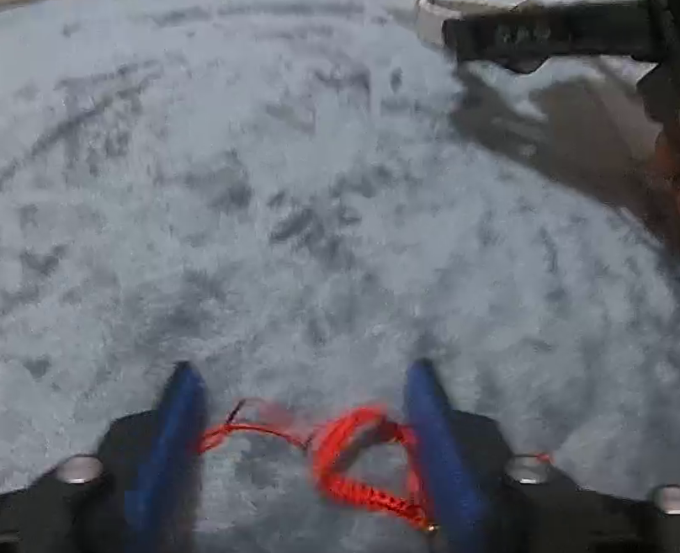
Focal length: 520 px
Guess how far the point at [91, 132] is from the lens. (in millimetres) 178 millimetres
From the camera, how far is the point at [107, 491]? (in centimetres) 7.0 centimetres
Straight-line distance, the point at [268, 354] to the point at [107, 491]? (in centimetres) 6.9 centimetres
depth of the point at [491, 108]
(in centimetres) 23.0 centimetres
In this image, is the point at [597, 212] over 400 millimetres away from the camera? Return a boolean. false
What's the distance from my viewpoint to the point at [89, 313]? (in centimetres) 13.5 centimetres
